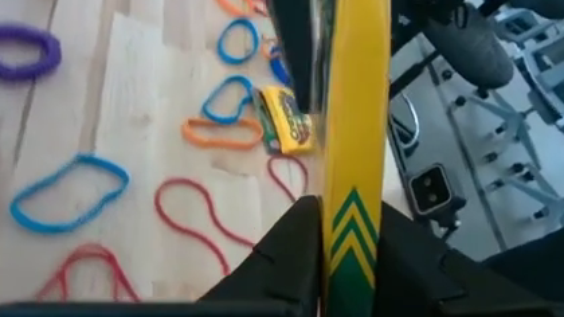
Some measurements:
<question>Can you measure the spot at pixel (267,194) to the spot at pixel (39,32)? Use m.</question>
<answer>Approximately 0.21 m.</answer>
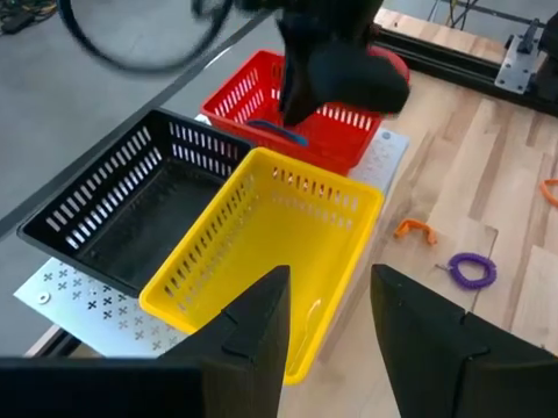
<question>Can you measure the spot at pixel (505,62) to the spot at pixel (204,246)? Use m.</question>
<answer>Approximately 0.67 m.</answer>
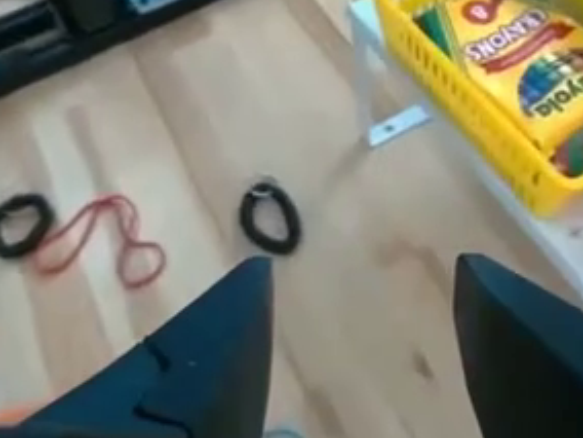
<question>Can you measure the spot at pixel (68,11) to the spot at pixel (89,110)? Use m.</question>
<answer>Approximately 0.08 m.</answer>
